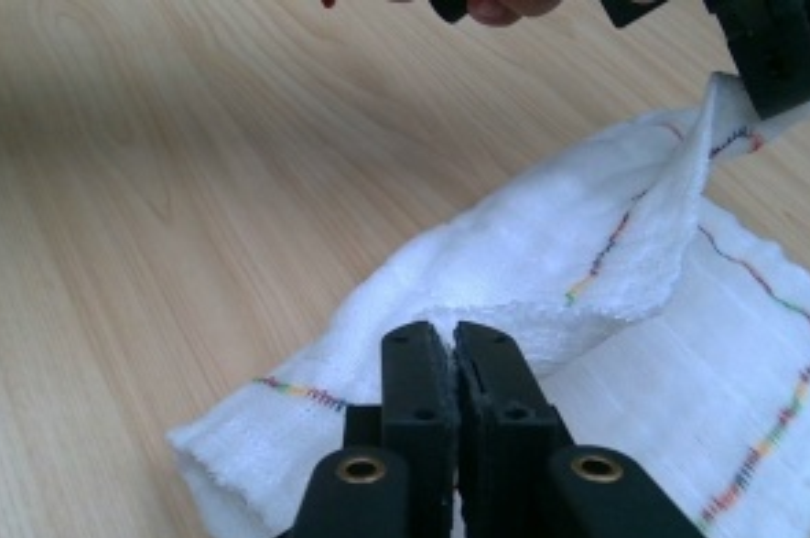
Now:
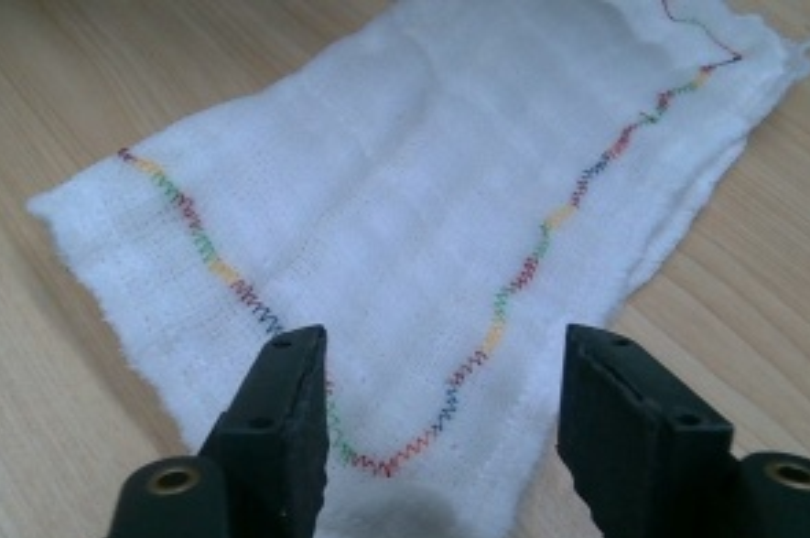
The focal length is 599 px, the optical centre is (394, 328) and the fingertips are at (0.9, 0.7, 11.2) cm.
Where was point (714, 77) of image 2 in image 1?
out of view
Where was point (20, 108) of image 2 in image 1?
[181, 348]
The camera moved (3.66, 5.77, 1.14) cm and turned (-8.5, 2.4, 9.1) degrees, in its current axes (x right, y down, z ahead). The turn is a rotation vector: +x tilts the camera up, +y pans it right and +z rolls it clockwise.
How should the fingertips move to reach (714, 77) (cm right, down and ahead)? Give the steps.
Same point in image 1: out of view, so can't triangulate
Estimated depth ≈ 24.3 cm
Right of the camera ≈ 13.1 cm
Down from the camera ≈ -10.3 cm
From the fingertips = (right, down, depth) - fingertips = (13.1, -10.3, 24.3) - (0.9, 0.7, 11.2) = (12.2, -11.0, 13.1) cm
Between the fingers? no
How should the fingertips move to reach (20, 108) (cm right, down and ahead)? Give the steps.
Same point in image 1: (181, 348)
Lens distortion: small
With the camera's turn undone = (181, 348) rotated by (8.5, -2.4, -9.1) degrees = (151, 295)
Parallax in y = 295 - 108 = 187 px
Pixels from centre = 295 - 328 = -33 px
Depth = (focal length * move down - pixels from centre * move ahead) / parallax = (599 * 5.77 - (-33) * 1.14) / 187 = (3456.23 - (-37.62)) / 187 = 3493.85 / 187 = 18.7 cm
Right of the camera ≈ -11.8 cm
Down from the camera ≈ -7.0 cm
From the fingertips = (right, down, depth) - fingertips = (-11.8, -7.0, 18.7) - (0.9, 0.7, 11.2) = (-12.7, -7.7, 7.5) cm
Between the fingers? no
